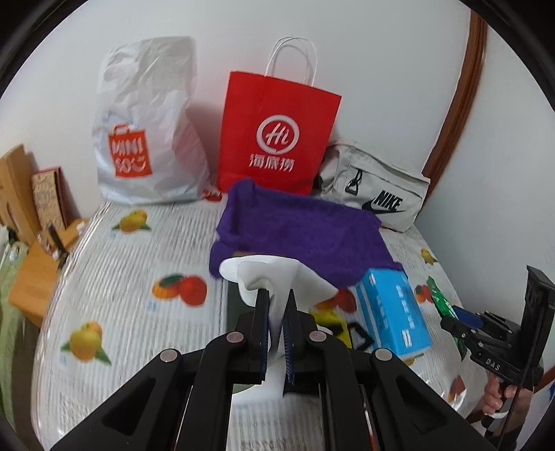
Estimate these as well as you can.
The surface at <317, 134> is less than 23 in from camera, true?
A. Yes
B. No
A
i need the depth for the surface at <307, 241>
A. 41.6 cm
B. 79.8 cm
A
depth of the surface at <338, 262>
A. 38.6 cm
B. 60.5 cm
A
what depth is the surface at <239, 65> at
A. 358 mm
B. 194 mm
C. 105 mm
A
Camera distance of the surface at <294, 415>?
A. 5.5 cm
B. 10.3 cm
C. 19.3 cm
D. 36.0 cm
C
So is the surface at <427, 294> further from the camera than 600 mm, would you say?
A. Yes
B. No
B
